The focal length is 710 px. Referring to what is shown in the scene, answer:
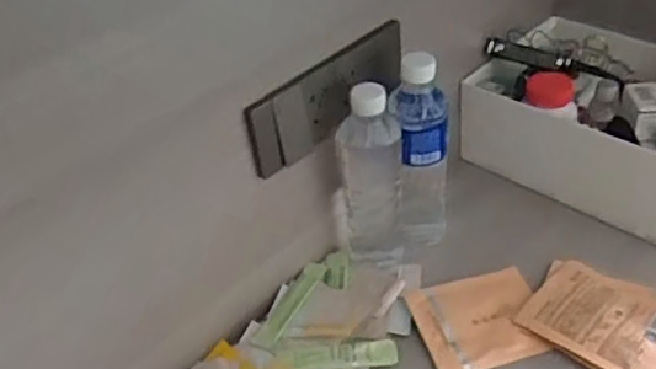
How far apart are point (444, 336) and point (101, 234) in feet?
1.08

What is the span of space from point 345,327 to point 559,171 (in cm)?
31.8

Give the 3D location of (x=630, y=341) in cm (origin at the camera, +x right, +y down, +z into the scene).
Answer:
(27.7, 14.4, 64.8)

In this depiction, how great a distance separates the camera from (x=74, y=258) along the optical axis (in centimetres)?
58.7

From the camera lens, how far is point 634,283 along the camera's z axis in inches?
27.84

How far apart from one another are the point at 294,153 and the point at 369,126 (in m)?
0.07

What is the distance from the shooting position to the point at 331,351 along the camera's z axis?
2.188ft

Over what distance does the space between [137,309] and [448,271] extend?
1.049ft

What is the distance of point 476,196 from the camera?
820 mm

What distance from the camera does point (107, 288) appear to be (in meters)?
0.62

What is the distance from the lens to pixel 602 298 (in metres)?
0.69

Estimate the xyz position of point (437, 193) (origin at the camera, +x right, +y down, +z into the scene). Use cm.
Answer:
(12.6, 1.1, 82.0)

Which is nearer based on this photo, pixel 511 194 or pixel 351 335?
pixel 351 335

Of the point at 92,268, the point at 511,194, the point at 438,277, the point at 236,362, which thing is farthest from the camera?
the point at 511,194

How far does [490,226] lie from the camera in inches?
30.95

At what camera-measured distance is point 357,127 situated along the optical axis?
25.87 inches

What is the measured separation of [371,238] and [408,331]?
0.11m

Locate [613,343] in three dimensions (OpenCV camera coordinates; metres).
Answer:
(0.261, 0.146, 0.648)

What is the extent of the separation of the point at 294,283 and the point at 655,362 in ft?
1.13

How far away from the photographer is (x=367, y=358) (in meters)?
0.67

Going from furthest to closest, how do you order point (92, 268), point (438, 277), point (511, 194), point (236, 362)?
point (511, 194) > point (438, 277) > point (236, 362) > point (92, 268)

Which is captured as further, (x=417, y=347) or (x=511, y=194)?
(x=511, y=194)

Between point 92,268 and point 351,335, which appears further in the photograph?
point 351,335
